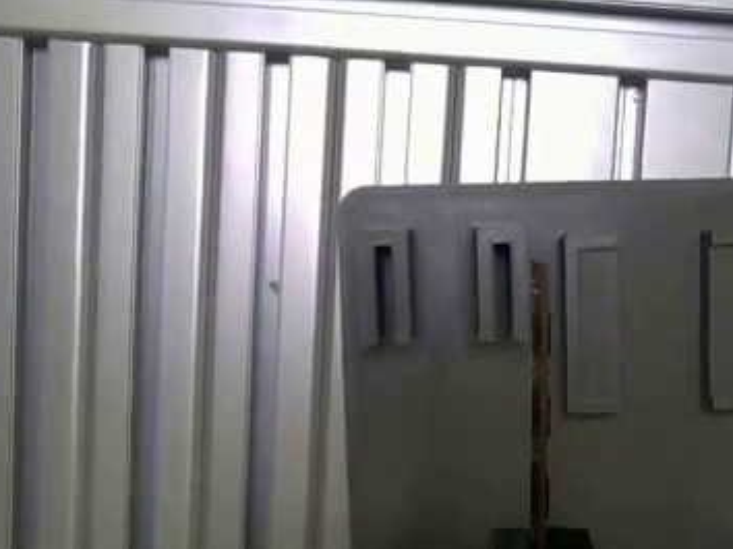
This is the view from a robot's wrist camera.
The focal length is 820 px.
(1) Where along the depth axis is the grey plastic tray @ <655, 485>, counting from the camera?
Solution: 26.2 centimetres
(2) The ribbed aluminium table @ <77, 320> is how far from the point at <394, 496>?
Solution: 12.1 centimetres
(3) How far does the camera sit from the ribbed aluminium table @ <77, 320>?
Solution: 28.7 centimetres
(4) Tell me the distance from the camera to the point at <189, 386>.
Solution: 28.4 centimetres
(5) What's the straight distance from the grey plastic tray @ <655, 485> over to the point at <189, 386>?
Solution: 16.0 centimetres
